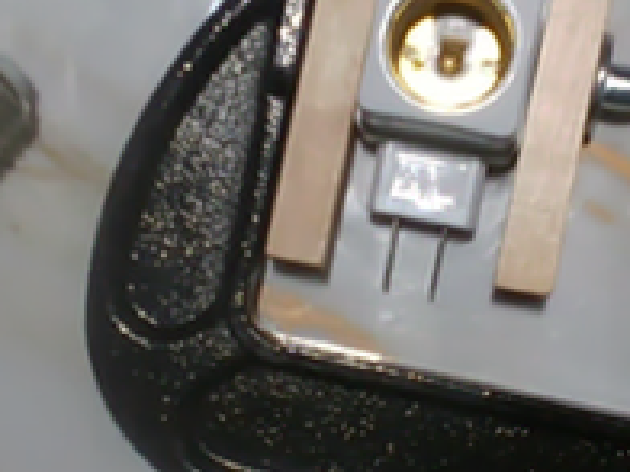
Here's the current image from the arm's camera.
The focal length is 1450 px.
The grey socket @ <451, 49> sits 35.4 cm from the camera.
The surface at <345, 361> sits 36.2 cm from the camera.
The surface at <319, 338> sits 37.5 cm from the camera.
